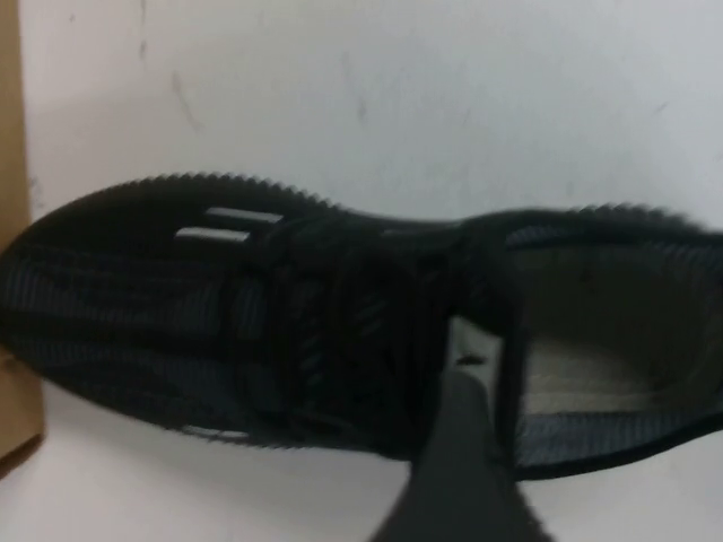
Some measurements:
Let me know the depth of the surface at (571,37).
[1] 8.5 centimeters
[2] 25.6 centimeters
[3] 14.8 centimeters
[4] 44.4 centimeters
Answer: 2
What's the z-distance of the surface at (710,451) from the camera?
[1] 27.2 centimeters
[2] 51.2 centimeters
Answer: 1
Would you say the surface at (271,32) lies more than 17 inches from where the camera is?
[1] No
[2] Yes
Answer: 1
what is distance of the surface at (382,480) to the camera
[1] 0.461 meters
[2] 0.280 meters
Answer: 2
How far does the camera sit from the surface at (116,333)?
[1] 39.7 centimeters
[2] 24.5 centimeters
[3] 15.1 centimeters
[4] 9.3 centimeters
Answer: 2
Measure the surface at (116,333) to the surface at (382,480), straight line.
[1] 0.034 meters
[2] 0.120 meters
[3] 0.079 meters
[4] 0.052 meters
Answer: 2
